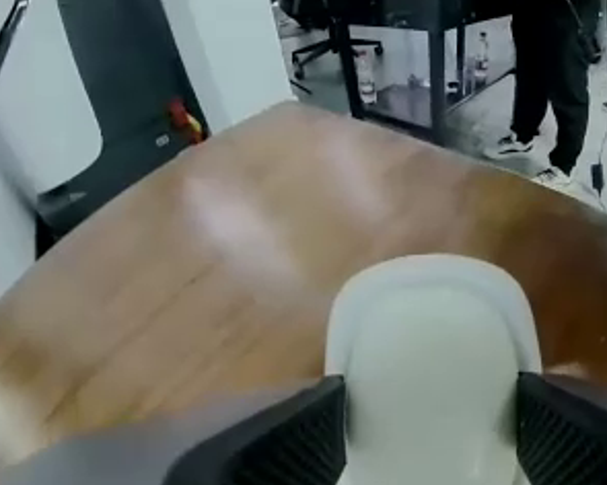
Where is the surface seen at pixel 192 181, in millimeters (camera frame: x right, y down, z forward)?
(-128, -67, 368)

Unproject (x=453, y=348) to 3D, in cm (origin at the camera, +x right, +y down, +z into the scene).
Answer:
(4.4, 3.4, 8.6)

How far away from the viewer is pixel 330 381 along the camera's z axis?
0.305ft

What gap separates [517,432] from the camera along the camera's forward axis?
7.4 centimetres

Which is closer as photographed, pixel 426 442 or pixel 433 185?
pixel 426 442

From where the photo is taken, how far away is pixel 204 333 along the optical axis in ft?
0.734

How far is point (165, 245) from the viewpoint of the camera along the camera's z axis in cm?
30.3

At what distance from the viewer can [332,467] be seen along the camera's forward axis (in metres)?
0.083

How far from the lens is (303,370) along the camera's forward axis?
0.183 metres

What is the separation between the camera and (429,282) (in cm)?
9.9

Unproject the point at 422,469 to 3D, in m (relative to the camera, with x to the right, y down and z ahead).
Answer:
(0.031, 0.072, 0.080)

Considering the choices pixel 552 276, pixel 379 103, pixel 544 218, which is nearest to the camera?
pixel 552 276

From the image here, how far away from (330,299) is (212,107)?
0.852 meters

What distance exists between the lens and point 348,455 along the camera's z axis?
0.090 metres

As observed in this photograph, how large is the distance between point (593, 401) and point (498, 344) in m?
0.037

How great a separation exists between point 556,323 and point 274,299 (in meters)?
0.189

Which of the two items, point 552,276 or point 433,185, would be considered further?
point 433,185

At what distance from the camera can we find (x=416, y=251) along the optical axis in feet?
0.699

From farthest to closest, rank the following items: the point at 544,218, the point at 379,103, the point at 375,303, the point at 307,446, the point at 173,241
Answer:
the point at 379,103 → the point at 173,241 → the point at 544,218 → the point at 375,303 → the point at 307,446

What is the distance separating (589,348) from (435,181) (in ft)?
0.617

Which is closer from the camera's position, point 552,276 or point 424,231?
point 552,276

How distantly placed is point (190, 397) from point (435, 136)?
42.72 inches
